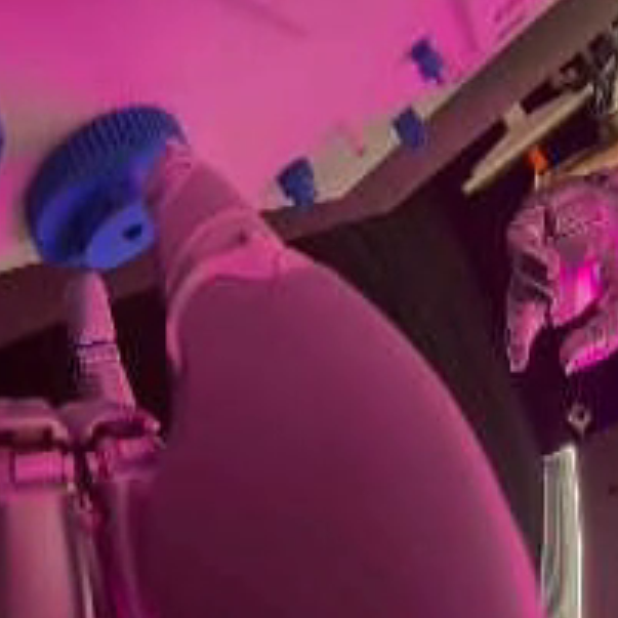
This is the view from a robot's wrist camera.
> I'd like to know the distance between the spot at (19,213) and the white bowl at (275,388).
Not in view
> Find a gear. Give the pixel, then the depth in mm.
(106,189), 108mm
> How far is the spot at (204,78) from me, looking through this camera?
123mm
